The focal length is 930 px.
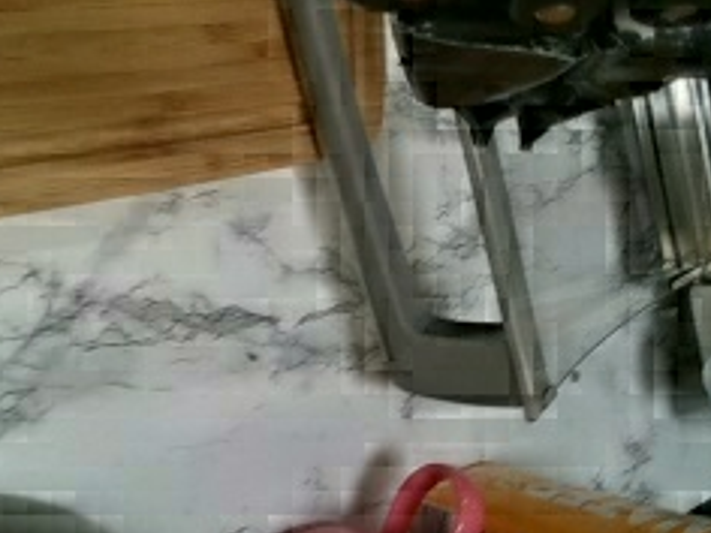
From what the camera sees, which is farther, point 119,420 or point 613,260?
point 613,260

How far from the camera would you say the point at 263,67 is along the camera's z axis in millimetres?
345

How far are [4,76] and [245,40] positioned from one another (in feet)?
0.29

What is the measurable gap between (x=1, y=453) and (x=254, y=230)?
12.3cm

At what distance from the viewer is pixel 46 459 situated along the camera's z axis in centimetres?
31.5

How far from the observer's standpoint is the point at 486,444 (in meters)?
0.43

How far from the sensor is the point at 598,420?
18.62 inches

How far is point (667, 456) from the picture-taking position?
0.51 metres

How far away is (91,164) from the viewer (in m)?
0.31

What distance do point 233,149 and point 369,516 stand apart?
16.5 cm

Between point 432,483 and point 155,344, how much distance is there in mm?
118

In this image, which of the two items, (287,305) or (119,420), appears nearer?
(119,420)

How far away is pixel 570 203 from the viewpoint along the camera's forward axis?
0.47 m

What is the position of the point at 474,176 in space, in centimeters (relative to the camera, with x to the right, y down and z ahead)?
(4.2, -3.2, 32.7)

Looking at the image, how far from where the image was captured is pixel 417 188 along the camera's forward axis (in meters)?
0.41

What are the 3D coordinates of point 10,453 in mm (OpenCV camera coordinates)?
(-115, 62, 308)

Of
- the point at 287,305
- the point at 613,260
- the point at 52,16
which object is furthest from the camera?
the point at 613,260

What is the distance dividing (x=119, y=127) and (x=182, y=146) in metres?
0.02

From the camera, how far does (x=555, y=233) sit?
1.506ft

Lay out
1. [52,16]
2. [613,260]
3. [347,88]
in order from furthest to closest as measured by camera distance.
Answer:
[613,260] → [347,88] → [52,16]

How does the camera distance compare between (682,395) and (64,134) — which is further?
(682,395)

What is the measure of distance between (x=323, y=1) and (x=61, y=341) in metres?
0.15

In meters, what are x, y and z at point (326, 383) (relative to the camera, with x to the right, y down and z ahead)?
(-0.012, 0.048, 0.380)
